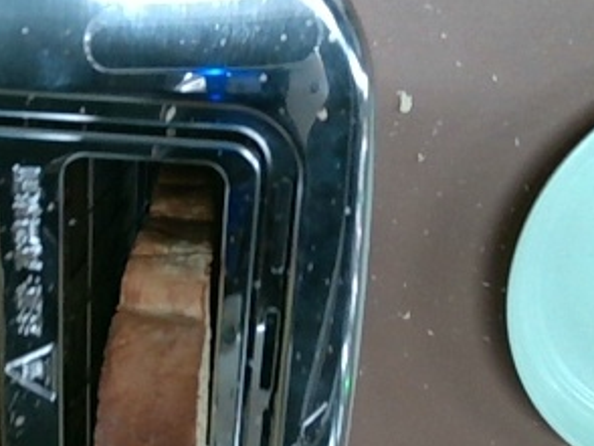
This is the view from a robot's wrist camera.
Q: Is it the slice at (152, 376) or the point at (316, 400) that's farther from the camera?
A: The point at (316, 400)
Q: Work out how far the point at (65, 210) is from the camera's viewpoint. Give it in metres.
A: 0.170 m
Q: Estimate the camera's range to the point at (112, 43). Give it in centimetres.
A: 15.8 cm
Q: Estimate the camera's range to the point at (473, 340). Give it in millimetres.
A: 382 mm
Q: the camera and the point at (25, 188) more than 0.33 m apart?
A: No
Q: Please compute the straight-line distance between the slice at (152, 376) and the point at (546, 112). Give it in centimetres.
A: 27.0 cm
